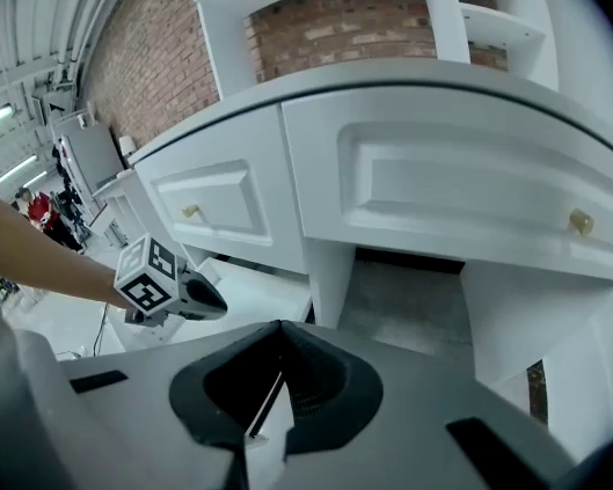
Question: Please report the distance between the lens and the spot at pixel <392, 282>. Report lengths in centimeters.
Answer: 53.9 centimeters, roughly.

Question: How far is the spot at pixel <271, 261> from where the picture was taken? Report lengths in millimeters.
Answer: Looks like 270 millimeters.

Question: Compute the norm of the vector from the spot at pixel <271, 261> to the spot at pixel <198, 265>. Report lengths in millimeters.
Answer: Estimated: 329 millimeters.

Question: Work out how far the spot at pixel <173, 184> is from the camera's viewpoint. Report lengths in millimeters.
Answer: About 251 millimeters from the camera.

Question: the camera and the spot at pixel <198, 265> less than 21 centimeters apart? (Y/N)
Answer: N

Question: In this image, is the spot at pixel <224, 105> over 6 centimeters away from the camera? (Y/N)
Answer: Y

